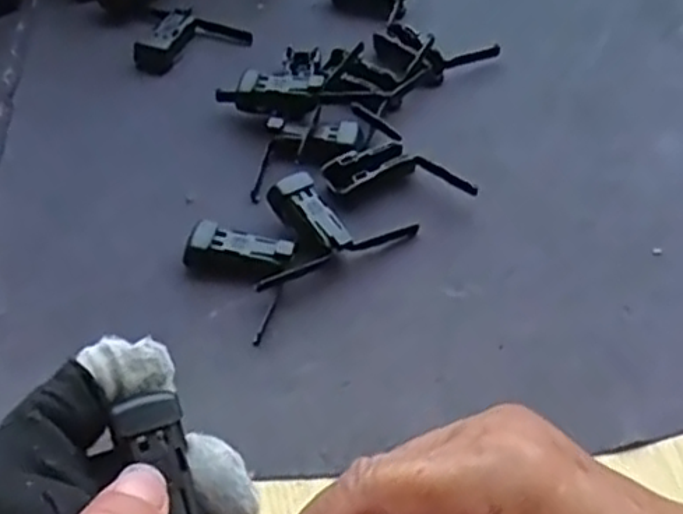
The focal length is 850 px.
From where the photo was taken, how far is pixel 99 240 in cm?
39.6

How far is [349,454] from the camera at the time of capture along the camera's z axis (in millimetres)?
328

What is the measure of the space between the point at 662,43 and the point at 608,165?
11.1cm

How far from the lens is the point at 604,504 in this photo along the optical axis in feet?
0.751

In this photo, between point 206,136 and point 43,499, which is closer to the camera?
point 43,499

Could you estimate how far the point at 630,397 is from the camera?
1.132 feet

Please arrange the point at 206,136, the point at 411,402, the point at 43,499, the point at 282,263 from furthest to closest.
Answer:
the point at 206,136
the point at 282,263
the point at 411,402
the point at 43,499

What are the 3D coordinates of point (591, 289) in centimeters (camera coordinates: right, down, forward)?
(11.1, 1.5, 38.0)

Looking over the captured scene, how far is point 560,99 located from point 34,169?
28.4 centimetres

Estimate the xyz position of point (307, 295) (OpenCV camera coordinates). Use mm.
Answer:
(-15, 17, 374)

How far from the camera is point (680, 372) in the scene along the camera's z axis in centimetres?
35.3

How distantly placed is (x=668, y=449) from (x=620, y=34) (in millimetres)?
274

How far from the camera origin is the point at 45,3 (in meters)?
0.519

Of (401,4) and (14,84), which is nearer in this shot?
(14,84)

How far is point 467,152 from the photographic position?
44.3cm

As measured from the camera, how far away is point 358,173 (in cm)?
40.8

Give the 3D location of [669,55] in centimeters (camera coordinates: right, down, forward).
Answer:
(19.0, -11.7, 49.2)

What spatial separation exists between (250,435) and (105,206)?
0.145 meters

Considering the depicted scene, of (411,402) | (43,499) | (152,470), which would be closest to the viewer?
(43,499)

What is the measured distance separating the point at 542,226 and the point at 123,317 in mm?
198

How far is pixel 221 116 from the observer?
0.452 metres

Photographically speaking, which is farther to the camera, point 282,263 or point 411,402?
point 282,263

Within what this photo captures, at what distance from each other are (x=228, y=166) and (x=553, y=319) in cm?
17.5
